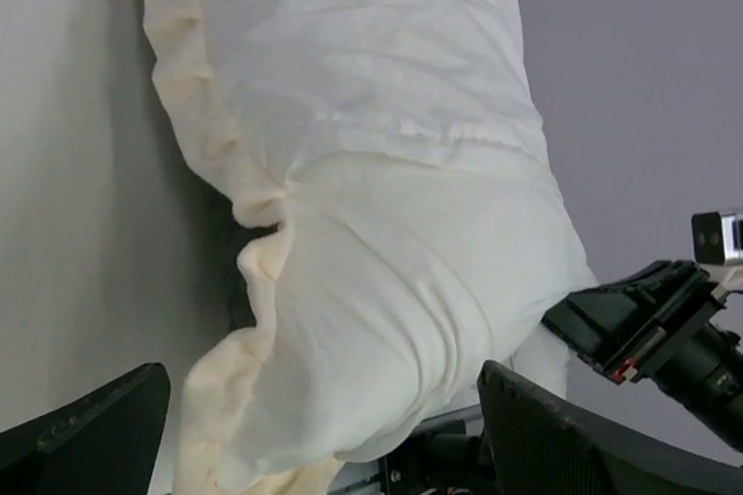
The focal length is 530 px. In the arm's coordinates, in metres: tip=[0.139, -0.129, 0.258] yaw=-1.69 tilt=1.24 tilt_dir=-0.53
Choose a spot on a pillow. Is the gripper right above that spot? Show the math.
Pillow: at (417, 320)
Going straight down, the gripper lands at: (0, 388)
Gap right in the image: about 0.143 m
Gap up in the image: about 0.037 m
Image right, in the arm's axes = (cos(yaw), sin(yaw)) = (cos(-1.69), sin(-1.69)) = (-0.119, -0.993)
Image up, in the arm's axes = (-sin(yaw), cos(yaw)) = (0.993, -0.119)
Move = gap right * image right + gap up * image up = 0.143 * (-0.119, -0.993) + 0.037 * (0.993, -0.119) = (0.020, -0.146) m
Goal = tip + move = (0.139, -0.129) + (0.020, -0.146) = (0.159, -0.275) m
Distance to move = sqrt(0.020^2 + (-0.146)^2) = 0.147 m
Lined up (within 0.02 m)? 0.147 >= 0.02, so no
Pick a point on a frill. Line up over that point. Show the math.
Frill: at (221, 456)
Going straight down, the gripper lands at: (0, 388)
Gap right in the image: about 0.061 m
Gap up in the image: about -0.034 m
Image right, in the arm's axes = (cos(yaw), sin(yaw)) = (cos(-1.69), sin(-1.69)) = (-0.119, -0.993)
Image up, in the arm's axes = (-sin(yaw), cos(yaw)) = (0.993, -0.119)
Move = gap right * image right + gap up * image up = 0.061 * (-0.119, -0.993) + (-0.034) * (0.993, -0.119) = (-0.041, -0.057) m
Goal = tip + move = (0.139, -0.129) + (-0.041, -0.057) = (0.098, -0.186) m
Distance to move = sqrt((-0.041)^2 + (-0.057)^2) = 0.070 m
Lined up to begin with (within 0.02 m)? 0.070 >= 0.02, so no
